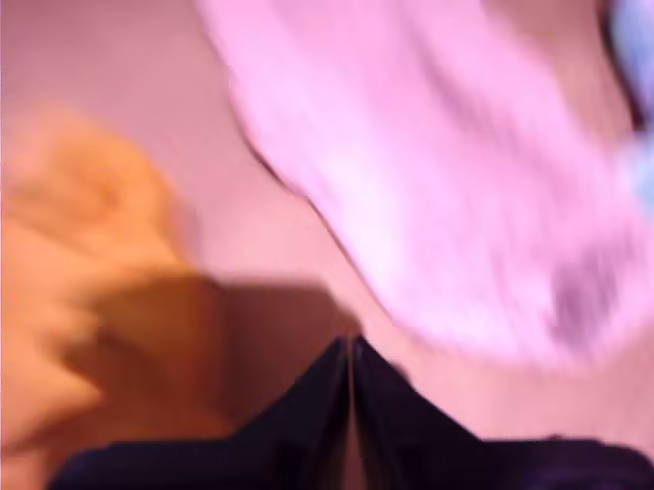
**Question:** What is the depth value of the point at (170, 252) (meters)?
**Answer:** 0.165 meters.

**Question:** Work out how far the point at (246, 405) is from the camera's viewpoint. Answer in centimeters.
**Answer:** 14.9 centimeters.

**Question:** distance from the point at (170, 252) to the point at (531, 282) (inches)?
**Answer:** 4.9 inches.

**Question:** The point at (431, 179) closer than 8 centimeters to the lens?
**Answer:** No.

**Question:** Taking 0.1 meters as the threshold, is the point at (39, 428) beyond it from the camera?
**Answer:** Yes.

